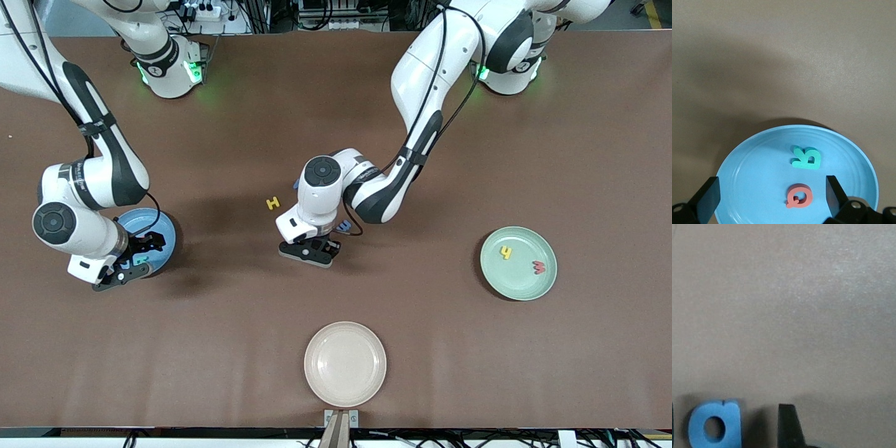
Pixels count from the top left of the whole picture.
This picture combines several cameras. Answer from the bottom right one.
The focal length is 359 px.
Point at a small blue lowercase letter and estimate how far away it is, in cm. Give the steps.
Pixel: (716, 442)
Endpoints: (688, 439), (741, 439)
Apparent span = 741 − 688 = 53 px
Real span ≈ 2.4 cm
Distance = focal length × real span / apparent span = 359 × 2.4 / 53 = 16.3 cm
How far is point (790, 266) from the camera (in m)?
0.178
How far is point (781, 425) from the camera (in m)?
0.142
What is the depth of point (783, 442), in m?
0.139
